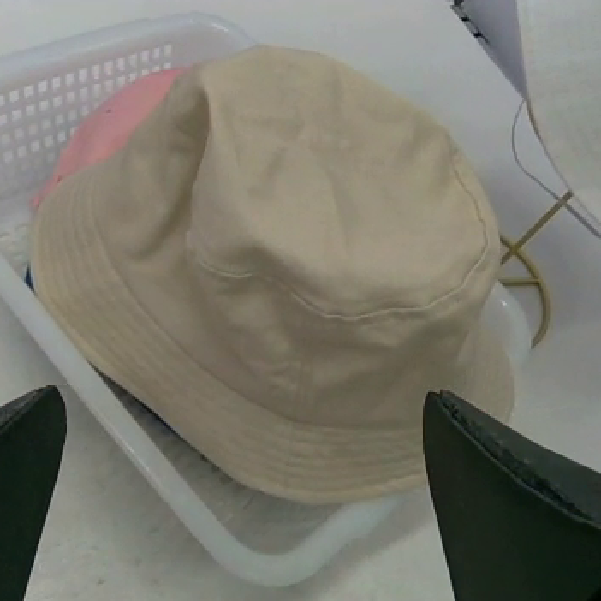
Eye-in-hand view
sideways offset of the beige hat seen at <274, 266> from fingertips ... 0.6 centimeters right.
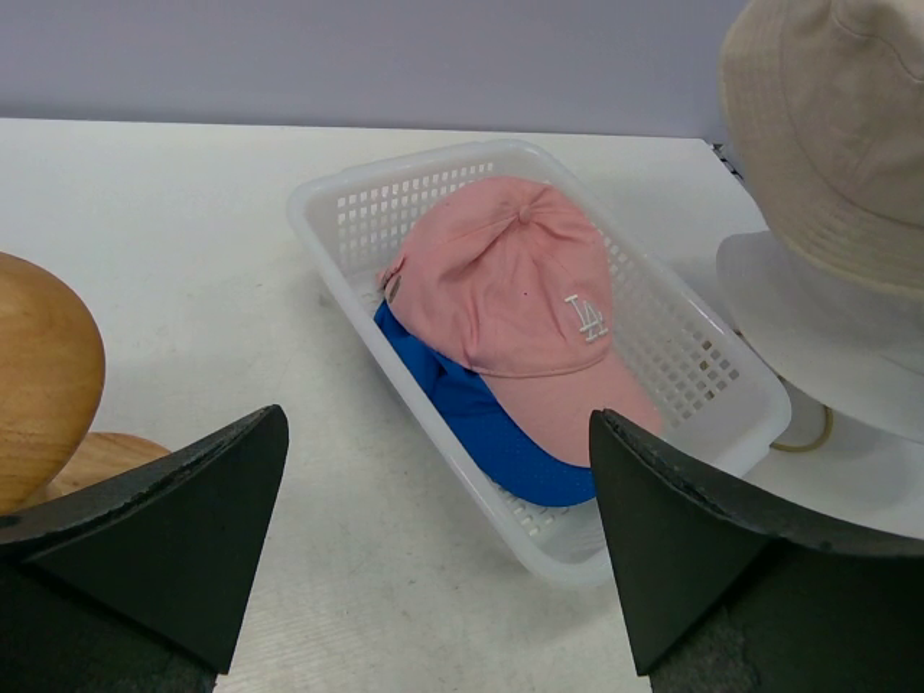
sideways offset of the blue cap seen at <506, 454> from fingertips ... 3.8 centimeters right.
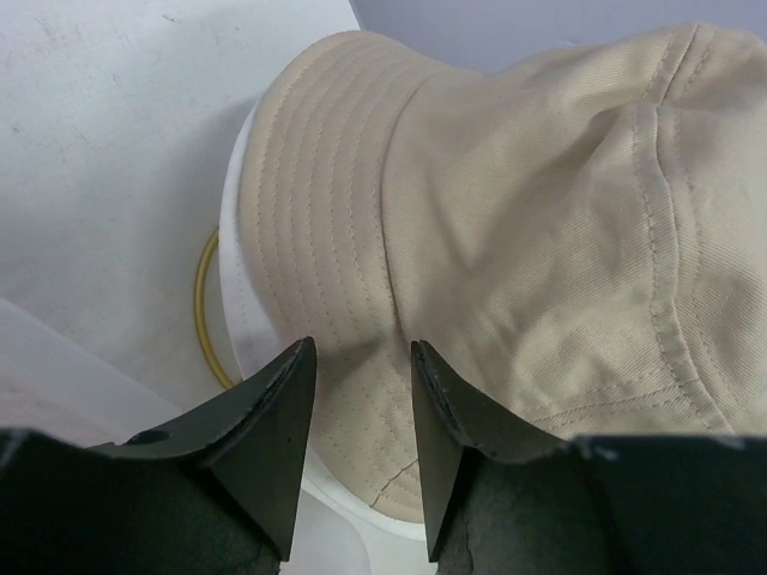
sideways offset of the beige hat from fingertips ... 5.2 centimeters right.
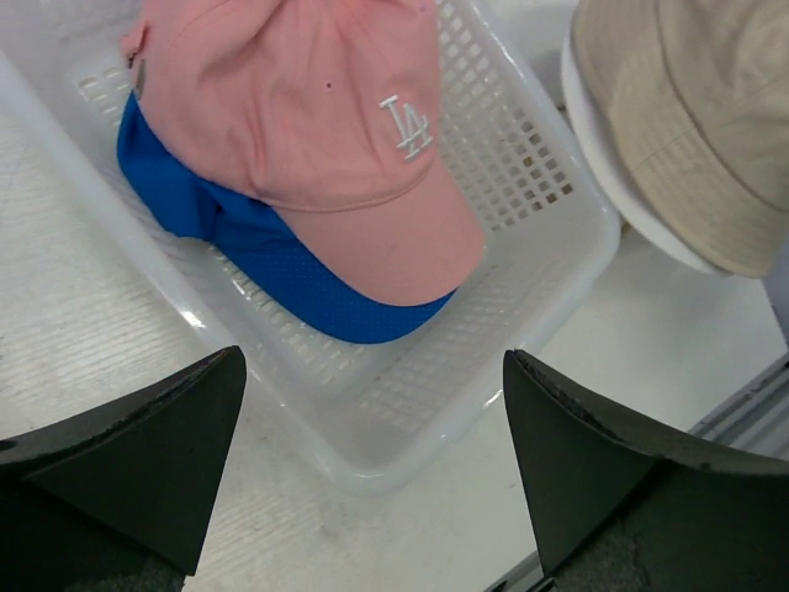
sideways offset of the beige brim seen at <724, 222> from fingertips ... 22.4 centimeters right.
